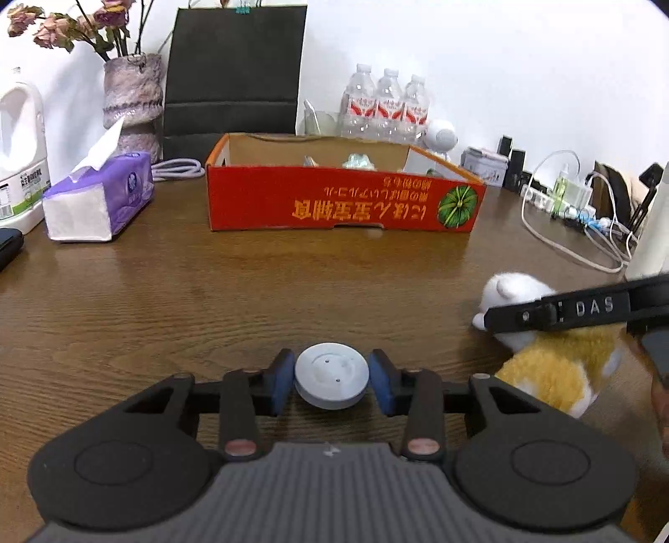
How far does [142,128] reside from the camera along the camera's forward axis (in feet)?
1.57

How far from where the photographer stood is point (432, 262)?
0.31 metres

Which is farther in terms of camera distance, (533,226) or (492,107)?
(492,107)

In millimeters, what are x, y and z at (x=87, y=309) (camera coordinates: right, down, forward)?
(-194, 23, 189)

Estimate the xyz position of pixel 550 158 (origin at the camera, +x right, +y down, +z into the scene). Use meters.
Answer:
(0.696, -0.392, 0.768)

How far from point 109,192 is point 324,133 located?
0.49 meters

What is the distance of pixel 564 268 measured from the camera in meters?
0.35

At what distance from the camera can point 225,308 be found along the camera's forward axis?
0.708 ft

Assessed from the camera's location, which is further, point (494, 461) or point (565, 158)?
point (565, 158)

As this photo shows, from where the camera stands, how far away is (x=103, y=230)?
26.2cm

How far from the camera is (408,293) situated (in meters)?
0.26

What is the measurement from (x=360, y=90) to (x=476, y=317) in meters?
0.57

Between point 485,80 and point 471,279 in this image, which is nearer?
point 471,279

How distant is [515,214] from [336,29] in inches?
21.30

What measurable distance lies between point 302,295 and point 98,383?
16.2 cm

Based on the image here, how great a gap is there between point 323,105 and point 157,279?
1.848 ft

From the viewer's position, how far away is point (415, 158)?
0.52m

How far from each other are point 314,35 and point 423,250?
54.8cm

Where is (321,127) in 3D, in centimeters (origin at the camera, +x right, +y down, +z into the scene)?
(-2.6, -33.5, 62.7)

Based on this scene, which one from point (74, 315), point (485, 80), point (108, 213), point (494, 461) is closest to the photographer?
point (494, 461)

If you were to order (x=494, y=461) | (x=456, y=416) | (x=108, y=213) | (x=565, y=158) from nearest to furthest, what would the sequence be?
(x=494, y=461), (x=456, y=416), (x=108, y=213), (x=565, y=158)

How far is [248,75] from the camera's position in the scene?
463mm

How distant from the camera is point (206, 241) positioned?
0.29 m
